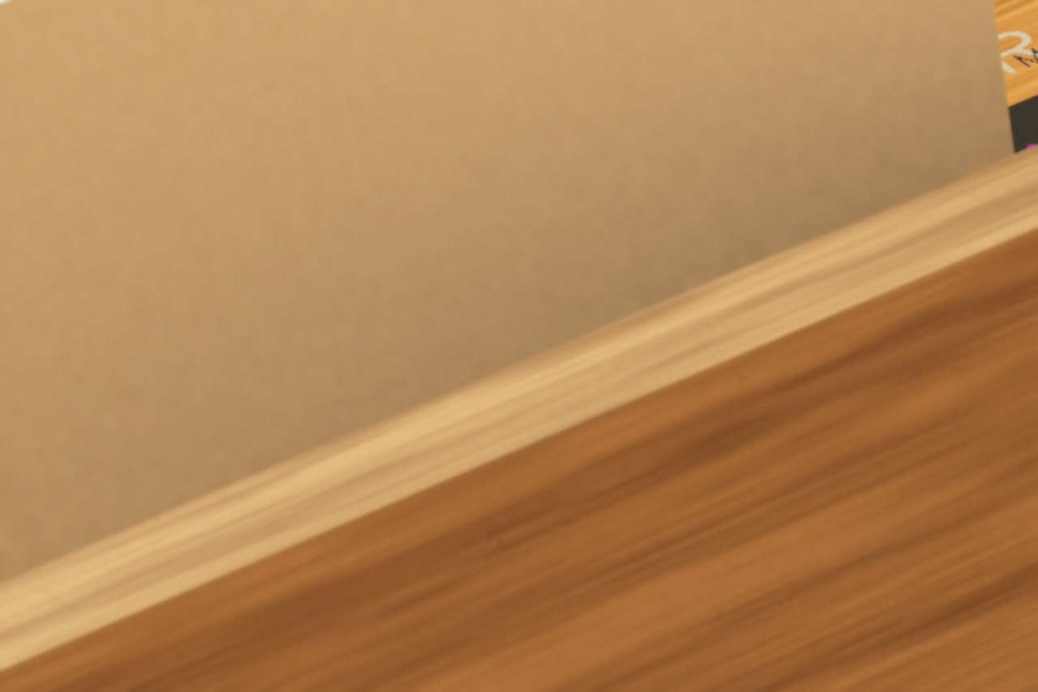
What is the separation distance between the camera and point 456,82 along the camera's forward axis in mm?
588

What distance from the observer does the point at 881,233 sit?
1.791 ft

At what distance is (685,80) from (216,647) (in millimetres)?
135

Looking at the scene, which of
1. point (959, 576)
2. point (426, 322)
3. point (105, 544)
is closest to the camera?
point (105, 544)

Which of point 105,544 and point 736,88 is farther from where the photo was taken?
point 736,88

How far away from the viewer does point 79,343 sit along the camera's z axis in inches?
24.03

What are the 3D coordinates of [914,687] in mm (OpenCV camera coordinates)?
(61, 53, 569)

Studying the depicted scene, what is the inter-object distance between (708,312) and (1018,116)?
0.302m

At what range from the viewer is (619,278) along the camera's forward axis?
609mm

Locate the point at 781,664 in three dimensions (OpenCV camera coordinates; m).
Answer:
(0.039, 0.048, 0.555)

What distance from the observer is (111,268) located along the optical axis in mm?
603

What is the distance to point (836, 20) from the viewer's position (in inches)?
23.03

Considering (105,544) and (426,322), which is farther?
(426,322)

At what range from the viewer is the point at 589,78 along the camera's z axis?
58.8cm

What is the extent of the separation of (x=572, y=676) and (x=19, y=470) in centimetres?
12.8

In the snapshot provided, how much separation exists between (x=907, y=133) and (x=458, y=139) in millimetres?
73

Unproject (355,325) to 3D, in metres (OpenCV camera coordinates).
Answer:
(-0.027, -0.003, 0.611)

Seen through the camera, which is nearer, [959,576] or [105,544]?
[105,544]

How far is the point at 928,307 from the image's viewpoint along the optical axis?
0.537 meters

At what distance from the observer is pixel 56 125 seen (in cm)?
58.8

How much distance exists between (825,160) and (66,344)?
5.07 inches

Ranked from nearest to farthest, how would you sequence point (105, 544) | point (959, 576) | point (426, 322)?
1. point (105, 544)
2. point (959, 576)
3. point (426, 322)

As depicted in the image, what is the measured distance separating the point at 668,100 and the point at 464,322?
5.3cm
